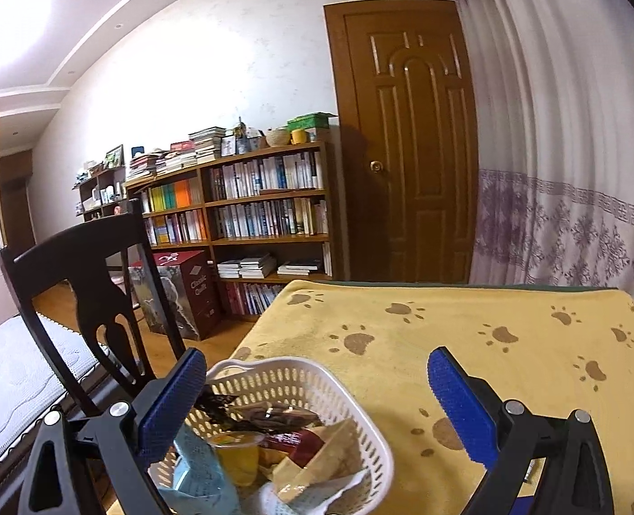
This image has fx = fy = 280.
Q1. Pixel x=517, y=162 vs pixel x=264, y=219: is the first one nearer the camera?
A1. yes

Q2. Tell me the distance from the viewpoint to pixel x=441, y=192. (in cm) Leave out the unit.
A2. 150.3

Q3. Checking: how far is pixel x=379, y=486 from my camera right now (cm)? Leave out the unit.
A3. 12.4

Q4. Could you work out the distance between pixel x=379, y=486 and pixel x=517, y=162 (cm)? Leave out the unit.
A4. 136.7

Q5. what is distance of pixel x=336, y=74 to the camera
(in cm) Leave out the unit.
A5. 140.4

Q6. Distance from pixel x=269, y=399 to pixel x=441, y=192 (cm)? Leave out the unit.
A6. 157.7

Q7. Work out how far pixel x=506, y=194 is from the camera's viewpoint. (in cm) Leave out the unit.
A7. 106.8

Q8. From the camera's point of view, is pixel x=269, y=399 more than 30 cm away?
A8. no

